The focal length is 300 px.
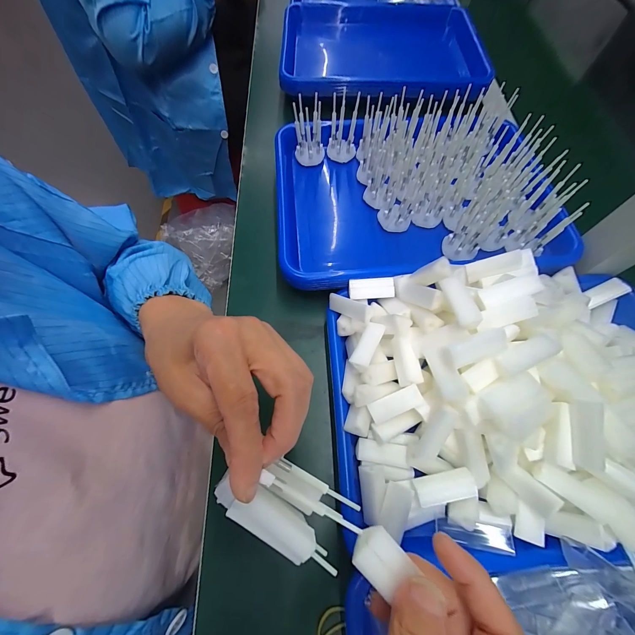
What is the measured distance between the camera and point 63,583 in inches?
6.36

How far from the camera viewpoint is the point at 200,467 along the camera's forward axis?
30.3 centimetres

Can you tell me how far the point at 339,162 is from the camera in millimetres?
406

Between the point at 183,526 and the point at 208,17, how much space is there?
3.225ft

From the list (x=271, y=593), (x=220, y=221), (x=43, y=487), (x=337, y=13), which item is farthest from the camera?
(x=220, y=221)

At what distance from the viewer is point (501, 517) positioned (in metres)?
0.231

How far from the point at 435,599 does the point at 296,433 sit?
0.092 meters

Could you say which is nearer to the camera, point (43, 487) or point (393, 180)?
point (43, 487)

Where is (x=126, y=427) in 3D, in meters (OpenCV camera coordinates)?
(-0.132, 0.076, 0.205)

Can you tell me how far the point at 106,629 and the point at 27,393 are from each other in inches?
5.92

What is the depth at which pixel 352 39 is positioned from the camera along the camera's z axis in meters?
0.580

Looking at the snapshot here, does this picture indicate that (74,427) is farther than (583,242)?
No

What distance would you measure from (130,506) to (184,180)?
3.549 ft

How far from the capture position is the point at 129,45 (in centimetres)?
62.6

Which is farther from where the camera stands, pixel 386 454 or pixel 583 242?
pixel 583 242

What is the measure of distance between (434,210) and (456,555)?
0.329 meters

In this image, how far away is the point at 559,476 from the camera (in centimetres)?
22.2

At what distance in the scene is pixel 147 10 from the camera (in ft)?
1.942

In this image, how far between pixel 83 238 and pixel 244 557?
0.298m

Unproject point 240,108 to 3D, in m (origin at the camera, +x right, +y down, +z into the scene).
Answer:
(-0.218, -0.588, 0.832)

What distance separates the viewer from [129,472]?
20.2 centimetres

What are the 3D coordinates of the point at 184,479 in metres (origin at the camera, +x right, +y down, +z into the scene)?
(-0.123, 0.150, 0.273)

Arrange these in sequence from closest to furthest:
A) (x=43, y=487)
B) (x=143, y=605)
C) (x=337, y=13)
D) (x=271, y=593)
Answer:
1. (x=43, y=487)
2. (x=143, y=605)
3. (x=271, y=593)
4. (x=337, y=13)
